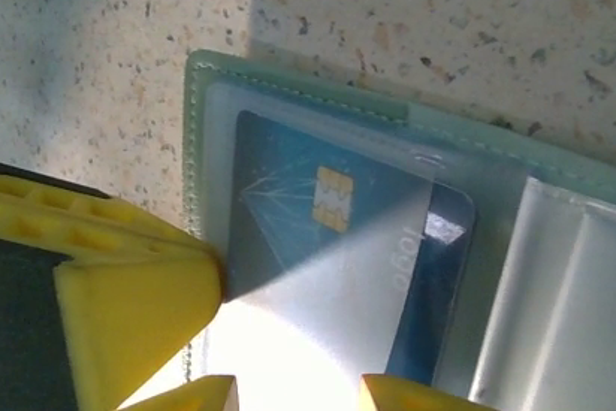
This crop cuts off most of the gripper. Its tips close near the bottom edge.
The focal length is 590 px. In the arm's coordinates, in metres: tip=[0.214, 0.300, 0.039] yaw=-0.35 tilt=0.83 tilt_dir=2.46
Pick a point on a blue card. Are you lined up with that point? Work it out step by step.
Blue card: pixel (325, 218)
Spot straight below the gripper: (377, 359)
Error right in the image ≈ -0.012 m
Error up in the image ≈ 0.024 m
Image right, in the arm's axes = (cos(yaw), sin(yaw)) = (cos(-0.35), sin(-0.35)) = (0.939, -0.343)
Image up, in the arm's axes = (-sin(yaw), cos(yaw)) = (0.343, 0.939)
Move = error right · image right + error up · image up = -0.012 · (0.939, -0.343) + 0.024 · (0.343, 0.939) = (-0.003, 0.027) m
Target = tip + move = (0.214, 0.300) + (-0.003, 0.027) = (0.211, 0.327) m
Distance to move = √((-0.003)² + 0.027²) = 0.027 m
Lined up (within 0.02 m)? 0.027 ≥ 0.02, so no
